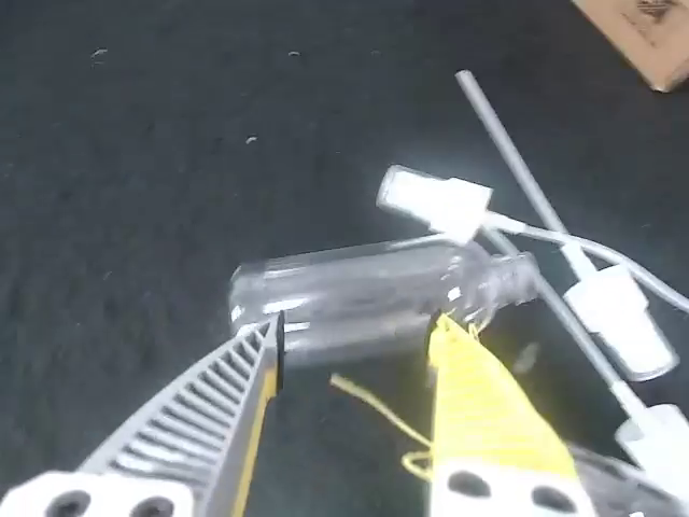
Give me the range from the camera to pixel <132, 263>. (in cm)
Roughly 23.7 centimetres.
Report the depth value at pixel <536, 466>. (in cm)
Roughly 8.2 centimetres.
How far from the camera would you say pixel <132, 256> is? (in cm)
Roughly 23.8 centimetres.
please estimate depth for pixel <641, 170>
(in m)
Roughly 0.215 metres.
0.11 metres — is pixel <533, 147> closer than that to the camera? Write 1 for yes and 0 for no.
0
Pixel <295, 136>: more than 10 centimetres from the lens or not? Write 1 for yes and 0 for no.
1
